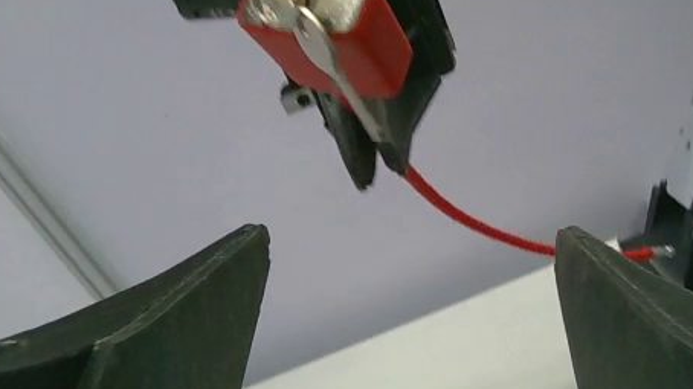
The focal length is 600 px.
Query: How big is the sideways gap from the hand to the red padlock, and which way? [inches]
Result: It comes to 0.5 inches to the left.
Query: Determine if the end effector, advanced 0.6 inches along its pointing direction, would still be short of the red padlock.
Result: yes
